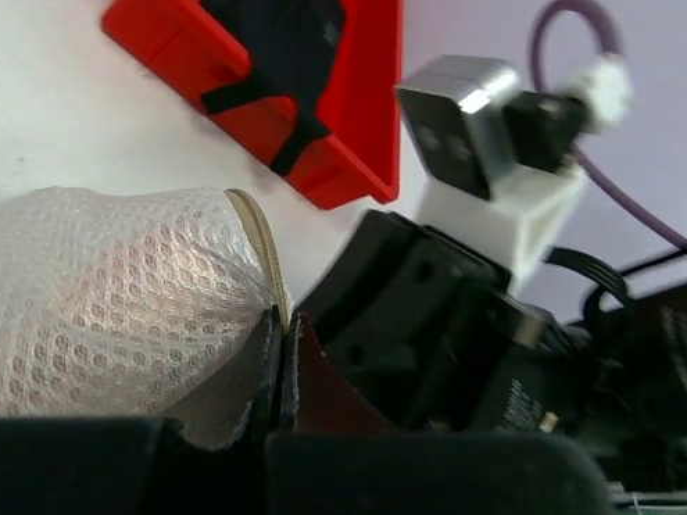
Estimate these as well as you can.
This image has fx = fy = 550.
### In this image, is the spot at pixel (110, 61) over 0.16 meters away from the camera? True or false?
true

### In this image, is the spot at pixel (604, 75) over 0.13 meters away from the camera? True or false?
true

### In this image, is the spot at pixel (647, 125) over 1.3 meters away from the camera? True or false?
false

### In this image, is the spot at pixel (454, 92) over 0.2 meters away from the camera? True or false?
false

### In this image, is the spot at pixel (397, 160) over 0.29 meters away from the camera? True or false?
true

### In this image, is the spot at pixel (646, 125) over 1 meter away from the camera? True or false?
false

